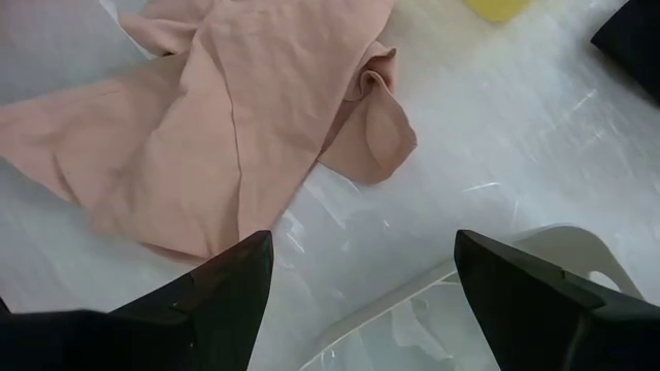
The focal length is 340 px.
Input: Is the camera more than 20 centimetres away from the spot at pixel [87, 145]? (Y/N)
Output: Y
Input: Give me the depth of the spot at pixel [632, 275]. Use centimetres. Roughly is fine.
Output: It's 25 centimetres away.
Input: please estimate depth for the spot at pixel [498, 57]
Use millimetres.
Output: Estimated at 272 millimetres.
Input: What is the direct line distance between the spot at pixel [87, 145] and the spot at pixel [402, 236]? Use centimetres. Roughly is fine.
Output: Estimated: 27 centimetres.
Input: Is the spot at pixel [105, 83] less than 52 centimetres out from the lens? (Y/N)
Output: Y
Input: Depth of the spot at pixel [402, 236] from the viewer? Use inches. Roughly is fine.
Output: It's 10 inches away.
